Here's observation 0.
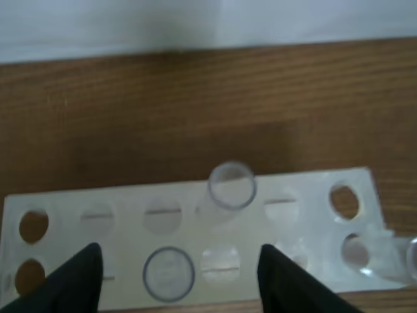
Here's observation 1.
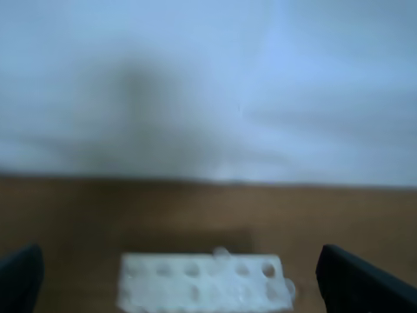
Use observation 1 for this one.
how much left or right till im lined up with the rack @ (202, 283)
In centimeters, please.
The left/right gap between the gripper fingers and the rack @ (202, 283) measures 2.1 cm right.

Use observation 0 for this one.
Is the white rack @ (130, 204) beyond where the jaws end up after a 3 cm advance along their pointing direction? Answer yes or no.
yes

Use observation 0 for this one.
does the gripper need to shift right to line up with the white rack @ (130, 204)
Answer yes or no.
no

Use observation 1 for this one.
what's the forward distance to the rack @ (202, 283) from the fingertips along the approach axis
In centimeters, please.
The approach depth from the fingertips to the rack @ (202, 283) is about 14.3 cm.

